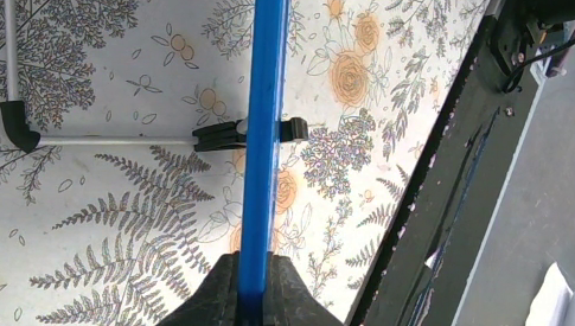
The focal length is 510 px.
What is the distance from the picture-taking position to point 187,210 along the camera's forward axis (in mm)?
304

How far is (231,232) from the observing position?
32.5 centimetres

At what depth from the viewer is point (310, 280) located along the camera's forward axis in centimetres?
37.1

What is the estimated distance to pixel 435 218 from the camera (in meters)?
0.473

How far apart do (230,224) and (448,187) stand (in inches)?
9.76

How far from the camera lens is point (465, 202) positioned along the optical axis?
50.2cm

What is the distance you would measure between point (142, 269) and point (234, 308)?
0.206 m

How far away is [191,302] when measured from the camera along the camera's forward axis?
98 millimetres

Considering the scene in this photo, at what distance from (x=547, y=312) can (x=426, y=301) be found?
264mm

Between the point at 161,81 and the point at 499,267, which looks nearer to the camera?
the point at 161,81

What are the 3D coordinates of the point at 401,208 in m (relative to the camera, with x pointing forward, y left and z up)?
(0.446, -0.098, -0.040)

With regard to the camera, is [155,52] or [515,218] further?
[515,218]

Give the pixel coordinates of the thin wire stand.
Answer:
(14, 119)

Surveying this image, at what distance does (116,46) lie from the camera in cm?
27.5

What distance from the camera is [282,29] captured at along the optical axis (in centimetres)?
10.8

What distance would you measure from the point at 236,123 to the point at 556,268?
52.6cm

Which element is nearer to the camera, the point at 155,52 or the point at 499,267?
the point at 155,52

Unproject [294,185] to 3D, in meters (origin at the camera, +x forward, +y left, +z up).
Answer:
(0.360, -0.005, -0.016)
